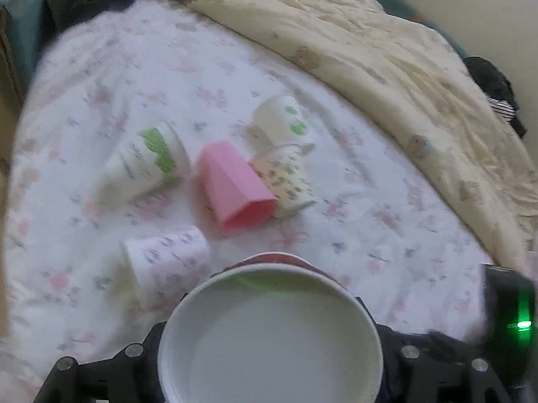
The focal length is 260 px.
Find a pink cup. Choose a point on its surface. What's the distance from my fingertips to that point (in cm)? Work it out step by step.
Where the fingertips would meet: pixel (271, 301), depth ~ 13.1 cm
Pink cup: pixel (243, 202), depth ~ 24.1 cm
Ahead = object depth - fingertip depth = 24.1 - 13.1 = 11.0 cm
Right of the fingertips ~ -2.6 cm
Down from the fingertips ~ -6.4 cm
Straight-line distance = sqrt(ahead**2 + right**2 + down**2) = sqrt(11.0**2 + (-2.6)**2 + (-6.4)**2) = 13.0 cm
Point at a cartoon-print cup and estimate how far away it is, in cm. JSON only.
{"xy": [169, 263], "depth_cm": 19.8}
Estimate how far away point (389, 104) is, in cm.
41.4
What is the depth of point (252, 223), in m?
0.287
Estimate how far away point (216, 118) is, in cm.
35.0
